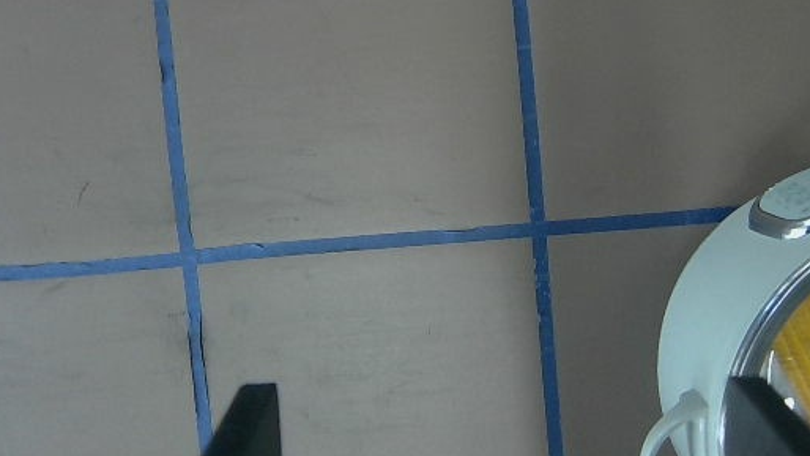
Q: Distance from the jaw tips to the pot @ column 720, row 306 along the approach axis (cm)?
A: 22.0 cm
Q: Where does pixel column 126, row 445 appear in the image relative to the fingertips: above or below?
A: below
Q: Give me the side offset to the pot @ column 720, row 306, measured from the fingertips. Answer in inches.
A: right 5.4 in
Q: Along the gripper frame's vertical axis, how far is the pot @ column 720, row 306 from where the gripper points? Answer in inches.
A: down 2.2 in
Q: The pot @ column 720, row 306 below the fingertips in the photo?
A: no
